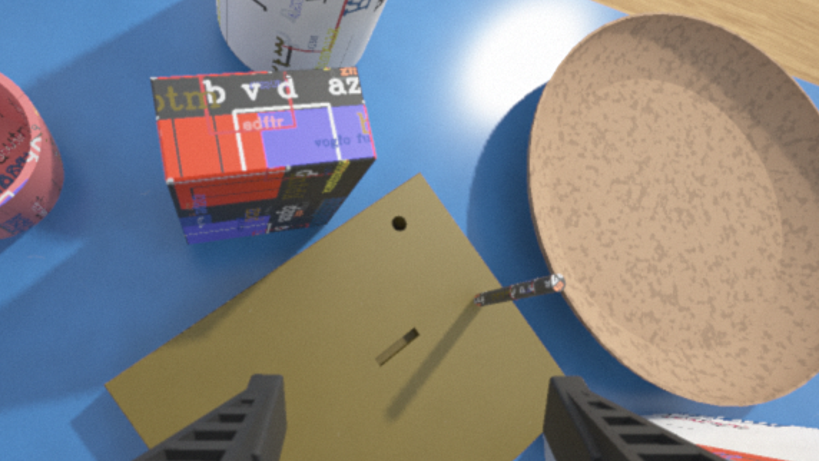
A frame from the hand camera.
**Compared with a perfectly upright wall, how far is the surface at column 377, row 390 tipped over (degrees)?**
90

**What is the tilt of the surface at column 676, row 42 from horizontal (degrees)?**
44

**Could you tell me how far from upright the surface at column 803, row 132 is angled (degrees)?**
40

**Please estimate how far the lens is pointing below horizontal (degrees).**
66

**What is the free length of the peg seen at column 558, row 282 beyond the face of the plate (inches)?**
2

